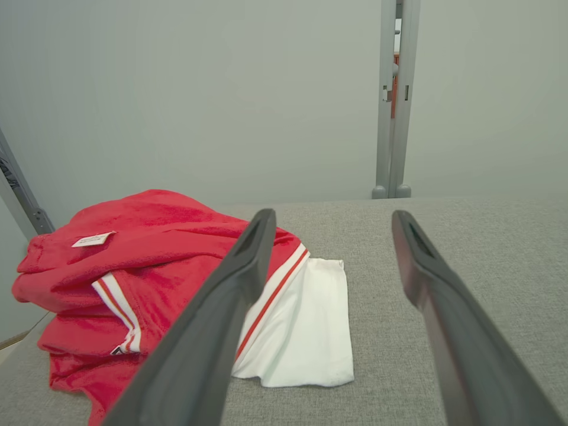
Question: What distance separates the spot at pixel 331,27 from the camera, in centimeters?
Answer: 59.5 centimeters

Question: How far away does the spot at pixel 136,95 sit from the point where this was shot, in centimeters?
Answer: 71.3 centimeters

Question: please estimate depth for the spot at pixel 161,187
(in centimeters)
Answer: 82.9 centimeters

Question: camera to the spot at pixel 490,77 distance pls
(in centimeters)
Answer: 59.8 centimeters

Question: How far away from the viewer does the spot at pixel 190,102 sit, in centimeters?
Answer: 70.8 centimeters

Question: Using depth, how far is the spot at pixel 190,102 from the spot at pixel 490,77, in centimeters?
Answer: 70.8 centimeters

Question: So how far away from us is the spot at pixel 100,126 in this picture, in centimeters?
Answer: 76.1 centimeters

